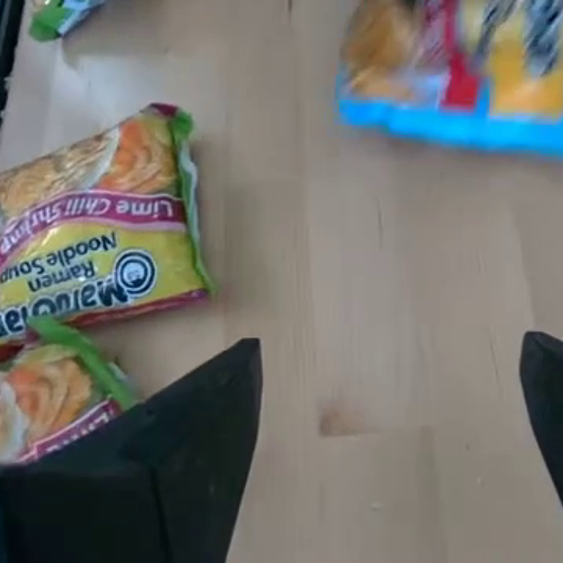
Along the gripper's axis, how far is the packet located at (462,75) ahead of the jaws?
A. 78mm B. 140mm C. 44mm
B.
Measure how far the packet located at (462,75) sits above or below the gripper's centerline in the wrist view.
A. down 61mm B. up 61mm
B.
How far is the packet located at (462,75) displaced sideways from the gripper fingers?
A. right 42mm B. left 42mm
A.
